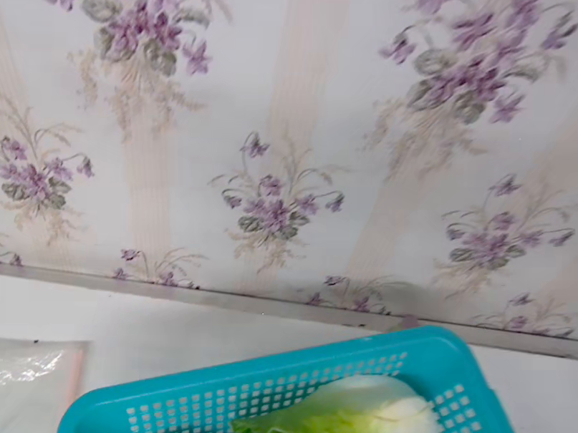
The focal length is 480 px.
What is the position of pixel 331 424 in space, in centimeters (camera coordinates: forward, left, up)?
(37.4, -3.2, -15.5)

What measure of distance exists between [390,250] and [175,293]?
0.794ft

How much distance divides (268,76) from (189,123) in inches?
3.15

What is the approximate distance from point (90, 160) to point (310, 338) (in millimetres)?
291

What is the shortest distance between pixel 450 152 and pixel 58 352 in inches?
16.42

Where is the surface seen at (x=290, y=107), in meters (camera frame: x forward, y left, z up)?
(0.408, 0.001, 0.081)

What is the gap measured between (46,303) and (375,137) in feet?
1.227

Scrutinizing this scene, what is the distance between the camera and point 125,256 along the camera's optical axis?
53.4 centimetres

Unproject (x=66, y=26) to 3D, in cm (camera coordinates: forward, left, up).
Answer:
(35.7, 16.6, 12.9)

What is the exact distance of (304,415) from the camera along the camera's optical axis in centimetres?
37.4

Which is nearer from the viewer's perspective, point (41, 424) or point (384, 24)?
point (384, 24)

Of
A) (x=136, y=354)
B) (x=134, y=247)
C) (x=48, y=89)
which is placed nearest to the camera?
(x=48, y=89)

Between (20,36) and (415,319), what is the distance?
49.6cm

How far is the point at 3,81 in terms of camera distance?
0.386m

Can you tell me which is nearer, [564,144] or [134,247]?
[564,144]

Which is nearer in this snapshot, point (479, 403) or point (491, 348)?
point (479, 403)

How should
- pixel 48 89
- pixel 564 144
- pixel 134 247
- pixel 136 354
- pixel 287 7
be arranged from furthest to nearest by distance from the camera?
pixel 134 247 → pixel 136 354 → pixel 564 144 → pixel 48 89 → pixel 287 7

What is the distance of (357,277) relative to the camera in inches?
22.00

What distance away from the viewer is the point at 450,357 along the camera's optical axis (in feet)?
1.465

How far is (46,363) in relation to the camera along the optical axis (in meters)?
0.456

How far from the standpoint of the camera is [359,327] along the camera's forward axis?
56.3 cm

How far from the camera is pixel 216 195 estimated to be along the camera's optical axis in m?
0.476

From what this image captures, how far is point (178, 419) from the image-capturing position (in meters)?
0.393
